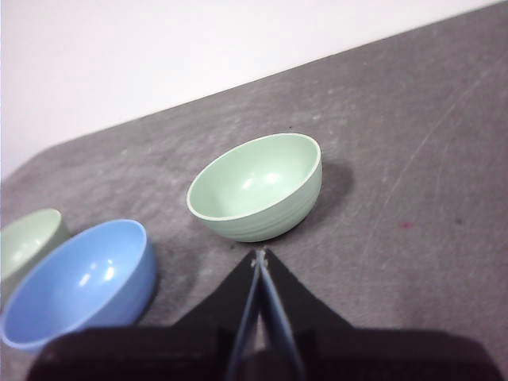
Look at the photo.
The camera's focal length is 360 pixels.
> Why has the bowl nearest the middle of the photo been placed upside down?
It isn't upside down; its open side faces up.
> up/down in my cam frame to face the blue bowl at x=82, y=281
Down
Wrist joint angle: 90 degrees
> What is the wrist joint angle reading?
The wrist joint angle reads 90 degrees.
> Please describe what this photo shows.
Three bowls sit on a dark grey-brown surface, with a pale wall behind. A pale green bowl is near the middle, and a blue bowl and another pale greenish bowl are at the left. The dark gripper is at the bottom of the view.
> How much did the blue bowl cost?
I can't tell the blue bowl's price from a photo.
